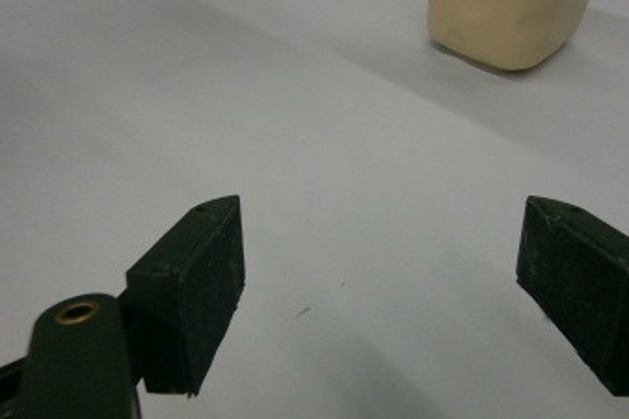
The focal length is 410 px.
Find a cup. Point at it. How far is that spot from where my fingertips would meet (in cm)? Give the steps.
Where the fingertips would meet: at (377, 218), depth ≈ 11.2 cm
Cup: at (507, 15), depth ≈ 22.3 cm
Forward = object depth - fingertip depth = 22.3 - 11.2 = 11.1 cm
Right of the fingertips ≈ 8.1 cm
Down from the fingertips ≈ -10.6 cm
Straight-line distance = √(forward² + right² + down²) = √(11.1² + 8.1² + (-10.6)²) = 17.4 cm
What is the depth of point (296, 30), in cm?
30.9
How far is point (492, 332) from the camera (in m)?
0.145
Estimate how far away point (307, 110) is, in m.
0.240
